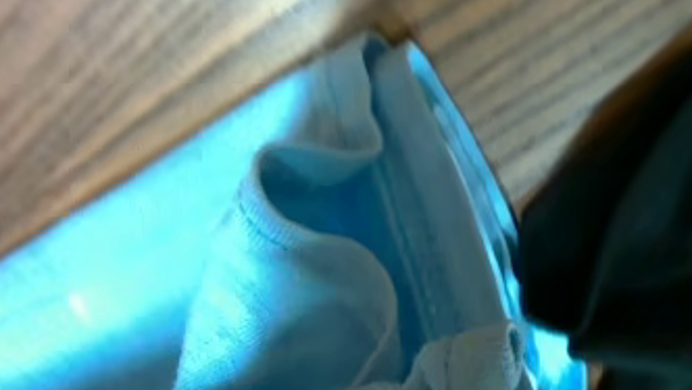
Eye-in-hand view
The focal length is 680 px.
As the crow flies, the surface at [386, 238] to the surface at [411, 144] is 0.021 m.
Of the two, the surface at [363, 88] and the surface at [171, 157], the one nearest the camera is the surface at [363, 88].
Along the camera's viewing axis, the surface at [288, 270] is 0.151 m out.
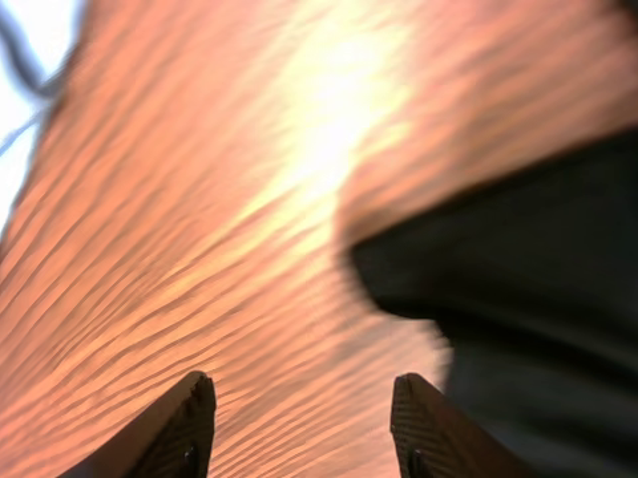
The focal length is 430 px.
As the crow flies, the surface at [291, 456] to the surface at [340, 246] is 0.114 m.
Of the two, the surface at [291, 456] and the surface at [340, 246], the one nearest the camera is the surface at [340, 246].
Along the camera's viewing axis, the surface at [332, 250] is 0.174 m out.
